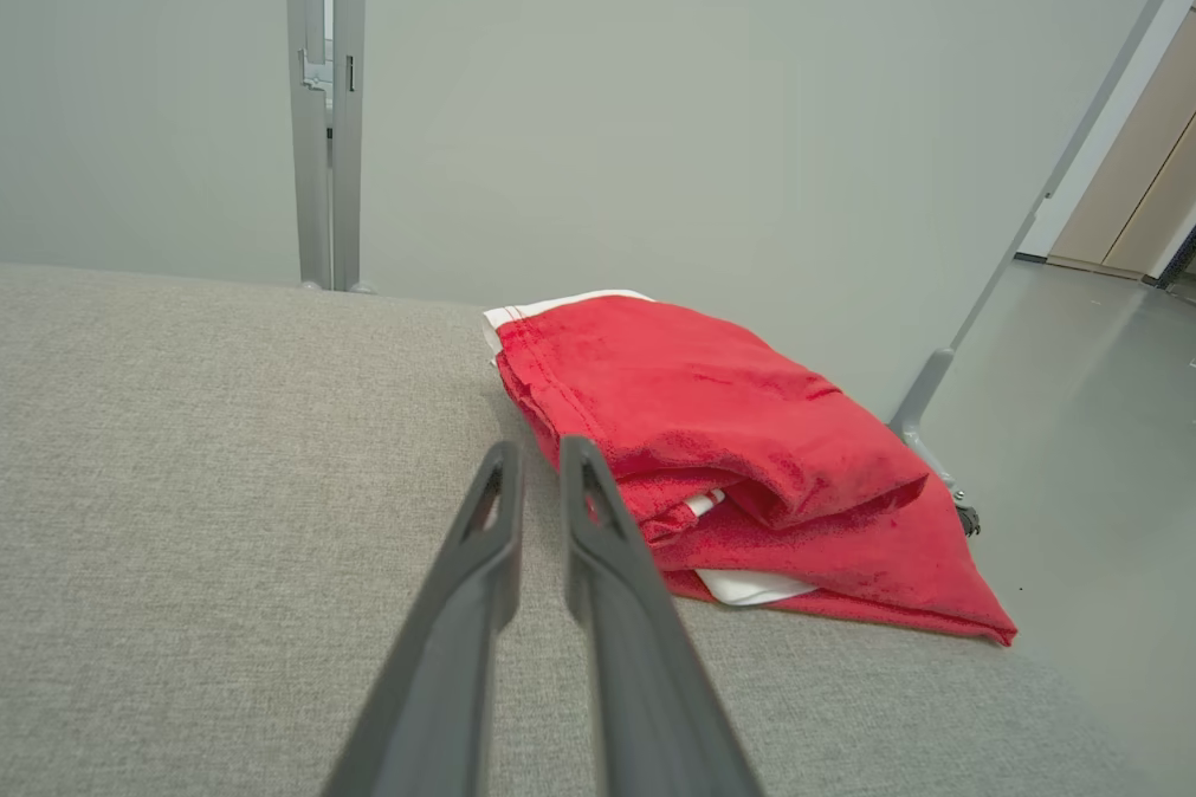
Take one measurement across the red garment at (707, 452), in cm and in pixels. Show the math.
Real size ≈ 23.9 cm
Endpoints: (530, 316), (939, 631)
Size in the image = √((939 - 530)² + (631 - 316)²) = 516 px
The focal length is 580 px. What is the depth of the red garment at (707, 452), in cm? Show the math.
Depth = focal length × real size / size in the image = 580 × 23.9 / 516 = 26.9 cm
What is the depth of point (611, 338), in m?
0.28
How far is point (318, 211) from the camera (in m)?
0.70
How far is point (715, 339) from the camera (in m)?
0.30
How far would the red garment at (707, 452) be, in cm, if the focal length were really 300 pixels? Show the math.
Depth = focal length × real size / size in the image = 300 × 23.9 / 516 = 13.9 cm
